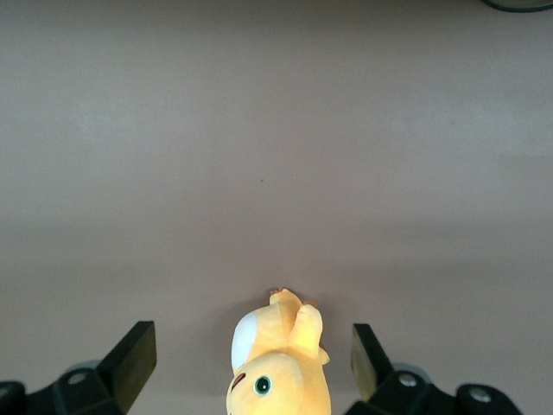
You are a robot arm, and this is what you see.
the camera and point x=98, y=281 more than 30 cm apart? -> Yes.
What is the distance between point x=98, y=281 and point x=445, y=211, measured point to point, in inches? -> Looks like 22.1 in.
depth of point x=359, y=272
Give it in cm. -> 54.4 cm.
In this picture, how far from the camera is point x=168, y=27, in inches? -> The camera is 19.9 in from point x=168, y=27.
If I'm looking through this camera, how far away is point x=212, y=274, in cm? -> Around 54.8 cm.
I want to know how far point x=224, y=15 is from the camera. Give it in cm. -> Estimated at 50.3 cm.
